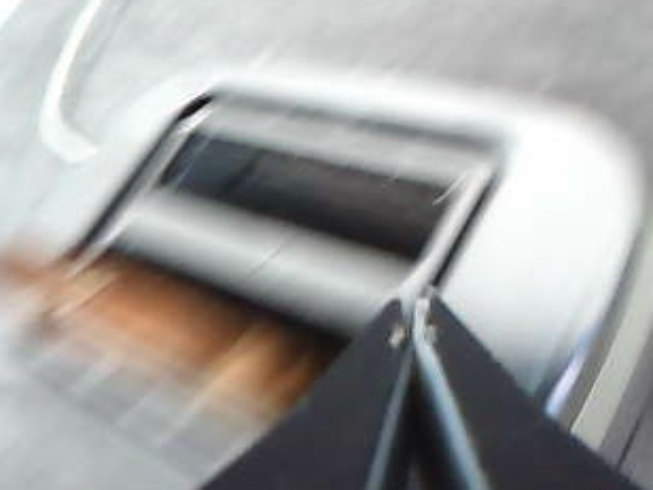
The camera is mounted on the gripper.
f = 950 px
Point (289, 395) closer than point (548, 26)?
yes
Estimate depth: the toaster @ (569, 208). Measure in centimeters. Round it. Answer in a sentence.
The picture puts the toaster @ (569, 208) at a depth of 25 cm.
Does point (219, 406) lie farther from the camera than point (463, 471)?
yes
What's the z-distance of point (54, 49) from the camera? Measure in centimeters. Round it. Answer in a sentence.
Point (54, 49) lies at roughly 90 cm from the camera.
